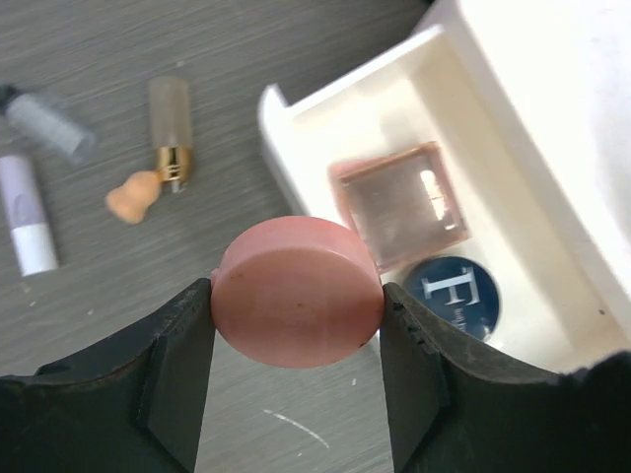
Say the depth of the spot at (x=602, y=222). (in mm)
Roughly 219 mm
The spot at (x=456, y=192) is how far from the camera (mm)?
Roughly 298 mm
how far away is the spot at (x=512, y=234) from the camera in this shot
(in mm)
Roughly 296 mm
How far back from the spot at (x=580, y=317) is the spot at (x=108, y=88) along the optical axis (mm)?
Roughly 123 mm
